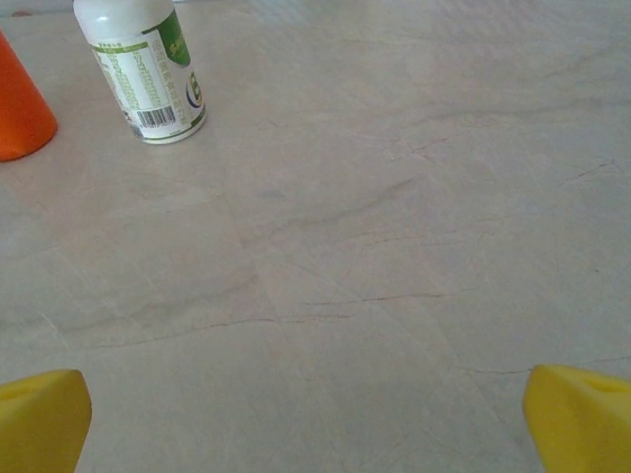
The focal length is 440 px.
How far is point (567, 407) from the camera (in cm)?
8.0
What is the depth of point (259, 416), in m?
0.16
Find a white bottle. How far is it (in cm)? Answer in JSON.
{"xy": [126, 15], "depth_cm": 21.7}
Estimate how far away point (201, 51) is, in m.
0.35
